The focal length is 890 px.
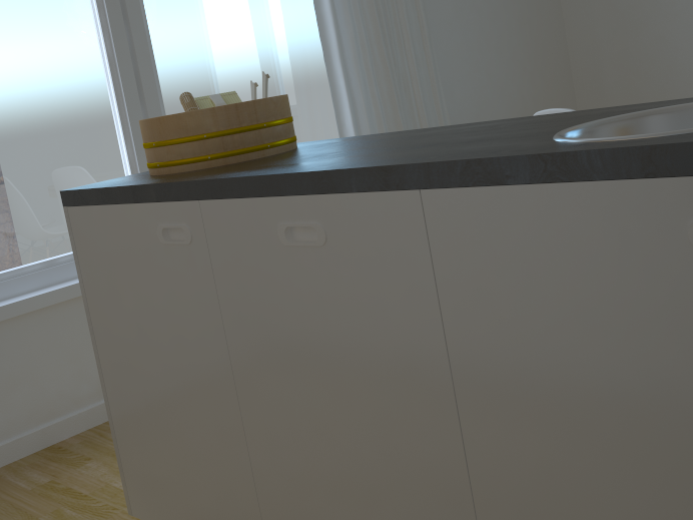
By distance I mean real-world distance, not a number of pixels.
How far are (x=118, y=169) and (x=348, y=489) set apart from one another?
223 centimetres

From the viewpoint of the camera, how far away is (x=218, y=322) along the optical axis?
6.03 ft

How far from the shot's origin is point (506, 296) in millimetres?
1273

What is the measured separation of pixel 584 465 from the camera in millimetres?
1255

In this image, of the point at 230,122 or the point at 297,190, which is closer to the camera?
the point at 297,190

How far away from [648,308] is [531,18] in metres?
4.49

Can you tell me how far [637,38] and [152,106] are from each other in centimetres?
308

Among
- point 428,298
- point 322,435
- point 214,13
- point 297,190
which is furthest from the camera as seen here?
point 214,13

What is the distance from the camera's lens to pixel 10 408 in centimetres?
321

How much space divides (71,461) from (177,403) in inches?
49.2

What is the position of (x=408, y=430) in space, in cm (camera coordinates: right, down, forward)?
(10, 28, 150)

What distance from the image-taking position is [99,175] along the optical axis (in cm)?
349

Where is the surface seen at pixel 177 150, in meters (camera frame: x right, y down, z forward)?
(-0.39, -0.26, 2.07)

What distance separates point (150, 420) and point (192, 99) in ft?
2.72

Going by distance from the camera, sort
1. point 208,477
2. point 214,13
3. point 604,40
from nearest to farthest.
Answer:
point 208,477 → point 214,13 → point 604,40

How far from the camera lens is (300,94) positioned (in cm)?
417

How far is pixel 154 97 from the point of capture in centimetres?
361

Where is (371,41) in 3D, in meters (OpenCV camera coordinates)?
(0.12, -1.06, 4.21)

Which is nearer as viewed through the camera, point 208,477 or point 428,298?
point 428,298

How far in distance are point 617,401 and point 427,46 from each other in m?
3.58

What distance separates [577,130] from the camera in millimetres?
1399

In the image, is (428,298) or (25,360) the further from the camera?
(25,360)

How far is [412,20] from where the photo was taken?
4.45 meters
